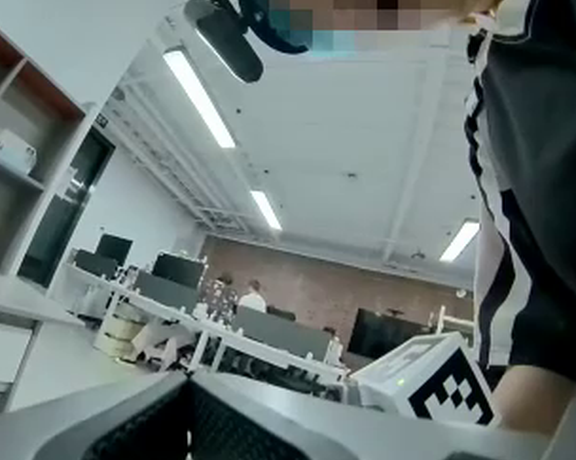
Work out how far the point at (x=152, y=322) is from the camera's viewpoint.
Looks like 112.1 inches.
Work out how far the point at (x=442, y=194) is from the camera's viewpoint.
Looks like 136.5 inches.
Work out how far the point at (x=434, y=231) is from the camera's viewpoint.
Looks like 167.9 inches.
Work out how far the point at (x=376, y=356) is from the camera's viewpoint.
Looks like 171.7 inches.
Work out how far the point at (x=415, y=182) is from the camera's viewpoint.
Looks like 122.4 inches.
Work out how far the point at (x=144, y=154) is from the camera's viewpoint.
Looks like 148.6 inches.
